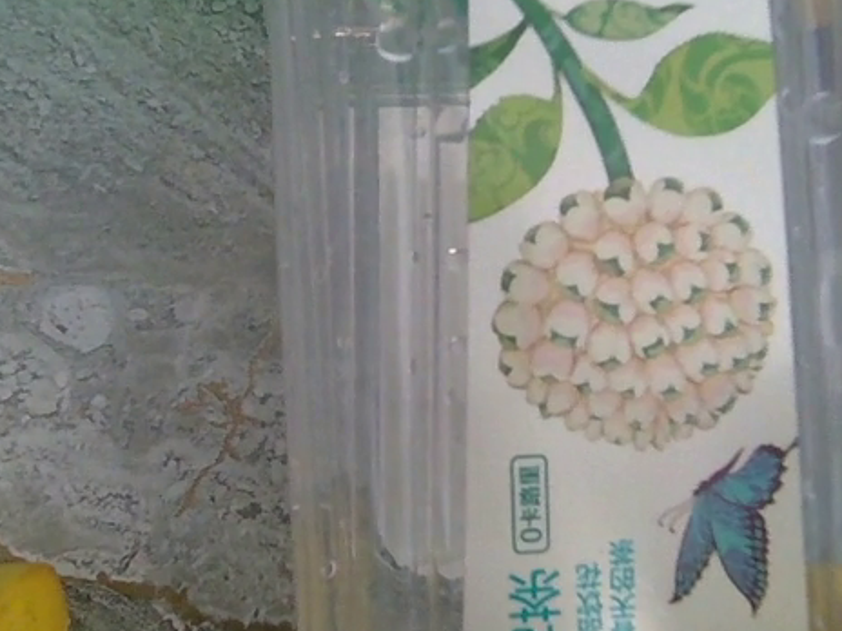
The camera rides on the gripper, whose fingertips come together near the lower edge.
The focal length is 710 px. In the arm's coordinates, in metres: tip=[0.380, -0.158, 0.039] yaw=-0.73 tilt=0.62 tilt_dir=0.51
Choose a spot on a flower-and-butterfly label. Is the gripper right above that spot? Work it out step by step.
Flower-and-butterfly label: pixel (636, 586)
Spot straight below the gripper: (407, 600)
Gap right in the picture ~ 0.010 m
Gap up in the picture ~ 0.010 m
Picture right, in the arm's axes = (cos(yaw), sin(yaw)) = (cos(-0.73), sin(-0.73)) = (0.745, -0.667)
Picture up, in the arm's axes = (-sin(yaw), cos(yaw)) = (0.667, 0.745)
Move = gap right * picture right + gap up * picture up = 0.010 * (0.745, -0.667) + 0.010 * (0.667, 0.745) = (0.014, 0.001) m
Goal = tip + move = (0.380, -0.158) + (0.014, 0.001) = (0.394, -0.157) m
Distance to move = sqrt(0.014**2 + 0.001**2) = 0.014 m
Lined up (within 0.02 m)? 0.014 < 0.02, so yes
